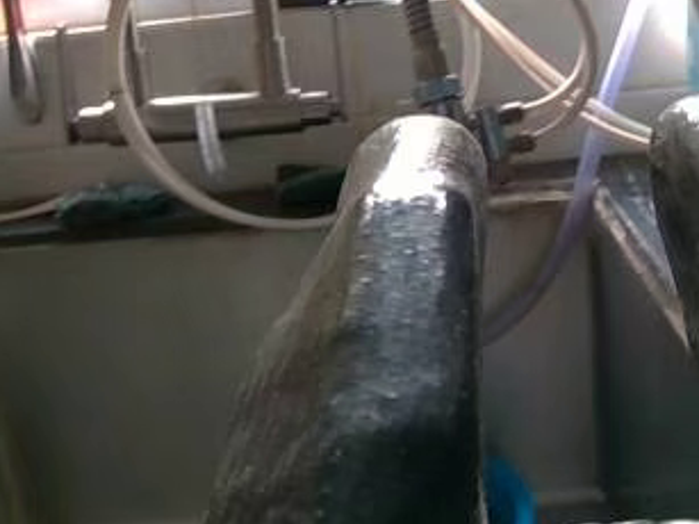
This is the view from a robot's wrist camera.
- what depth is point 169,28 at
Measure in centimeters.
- About 62.9 centimeters.
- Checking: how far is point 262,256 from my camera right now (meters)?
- About 0.608 meters.
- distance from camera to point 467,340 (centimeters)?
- About 6.3 centimeters.
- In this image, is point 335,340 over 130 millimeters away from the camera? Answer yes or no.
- No.
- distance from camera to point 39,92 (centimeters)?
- About 66.0 centimeters.
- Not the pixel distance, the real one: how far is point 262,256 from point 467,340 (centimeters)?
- About 54.9 centimeters.
